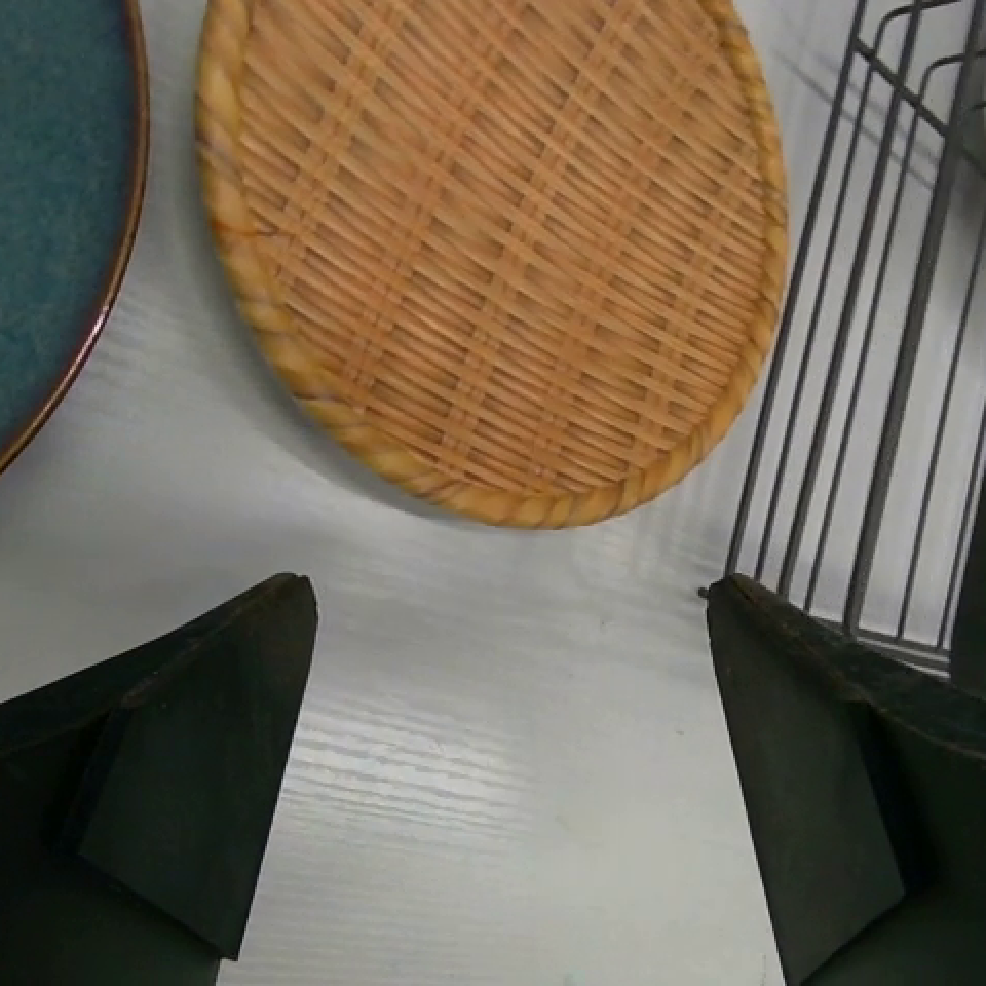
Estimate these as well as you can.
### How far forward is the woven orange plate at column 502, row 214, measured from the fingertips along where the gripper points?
Approx. 0.110 metres.

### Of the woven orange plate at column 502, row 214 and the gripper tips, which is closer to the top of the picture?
The woven orange plate at column 502, row 214.

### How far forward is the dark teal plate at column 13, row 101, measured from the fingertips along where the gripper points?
Approx. 0.064 metres.

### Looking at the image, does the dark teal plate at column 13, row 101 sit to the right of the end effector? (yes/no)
No.

